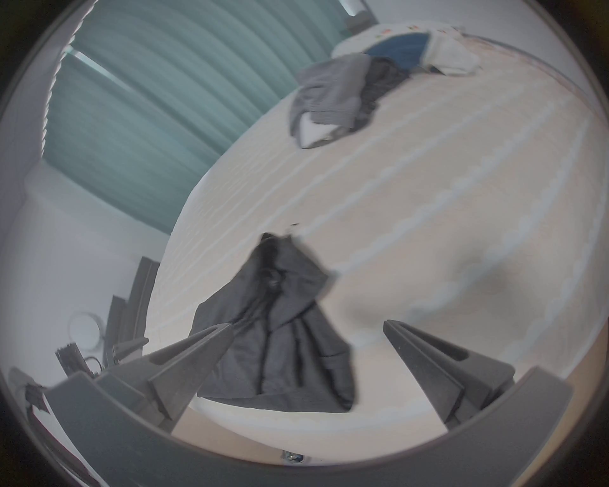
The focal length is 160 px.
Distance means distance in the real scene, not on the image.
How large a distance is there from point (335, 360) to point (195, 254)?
54.1 cm

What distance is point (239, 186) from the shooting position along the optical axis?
1.583 feet

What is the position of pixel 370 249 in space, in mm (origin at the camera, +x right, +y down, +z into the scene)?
(71, 6, 170)

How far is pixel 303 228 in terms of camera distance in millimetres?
240

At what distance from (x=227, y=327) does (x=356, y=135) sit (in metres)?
0.334

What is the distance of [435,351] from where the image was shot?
0.048 m

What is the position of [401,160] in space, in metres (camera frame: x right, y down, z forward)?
(0.130, -0.111, 0.186)

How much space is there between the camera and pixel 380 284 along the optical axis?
5.88 inches

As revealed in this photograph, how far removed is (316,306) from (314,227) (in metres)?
0.107

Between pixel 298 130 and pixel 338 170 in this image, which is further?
pixel 298 130

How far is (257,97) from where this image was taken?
3.436ft

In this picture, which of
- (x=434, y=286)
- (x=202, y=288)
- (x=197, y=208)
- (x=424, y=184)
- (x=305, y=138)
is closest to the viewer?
(x=434, y=286)

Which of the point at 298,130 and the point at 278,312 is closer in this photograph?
the point at 278,312

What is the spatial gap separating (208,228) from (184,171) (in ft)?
4.983

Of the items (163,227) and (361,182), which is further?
(163,227)

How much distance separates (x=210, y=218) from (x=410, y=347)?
2.080ft

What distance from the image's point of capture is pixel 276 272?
0.212 metres

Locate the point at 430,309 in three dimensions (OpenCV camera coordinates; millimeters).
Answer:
(107, 56, 113)

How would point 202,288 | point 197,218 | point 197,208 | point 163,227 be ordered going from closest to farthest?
point 202,288
point 197,218
point 197,208
point 163,227

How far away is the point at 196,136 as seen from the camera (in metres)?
1.180

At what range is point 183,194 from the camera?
1651mm

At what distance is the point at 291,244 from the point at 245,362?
0.561ft

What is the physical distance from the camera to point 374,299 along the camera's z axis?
14.7cm
